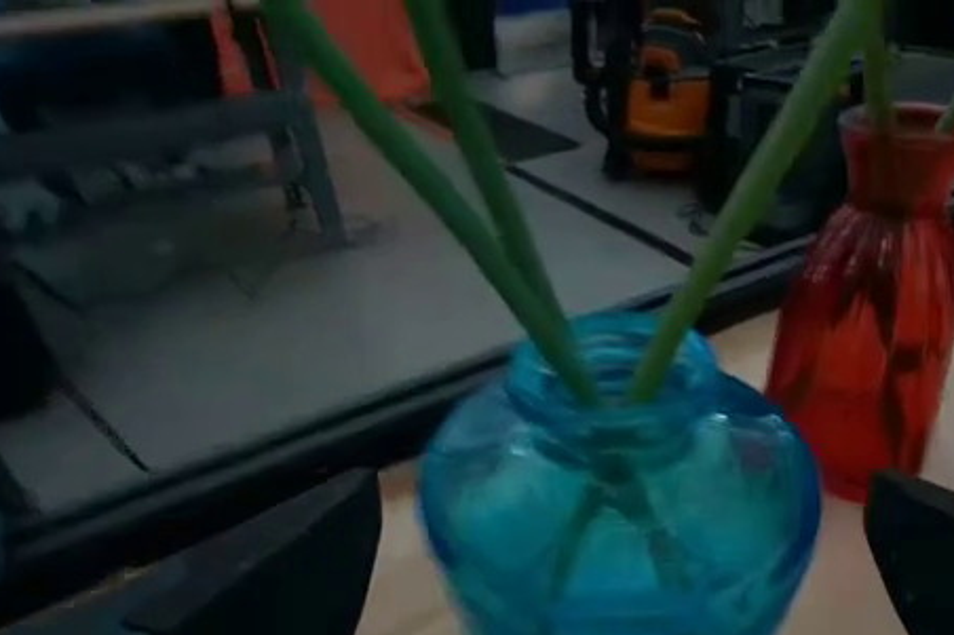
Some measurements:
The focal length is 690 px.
Question: Q: Based on the wrist camera image, which vertical direction must the end effector shift to point directly at the green stem seen at <796, 123>? Reply in plain English.
Answer: Going by the hand-eye camera, the hand must shift toward the green stem seen at <796, 123> up.

Question: What is the full left/right, up/down, forward/back move of the jaws toward the vase seen at <621, 517>? Measure in centimetres. Reply in plain English.
Answer: Using the gripper's own axes, the move from the fingertips to the vase seen at <621, 517> is 0.2 cm left, 0.0 cm down and 0.3 cm back.

Question: Sideways adjustment for the green stem seen at <796, 123>? Measure in centimetres. Reply in plain English.
Answer: The off-center distance of the green stem seen at <796, 123> from the gripper centerline is 2.1 cm right.

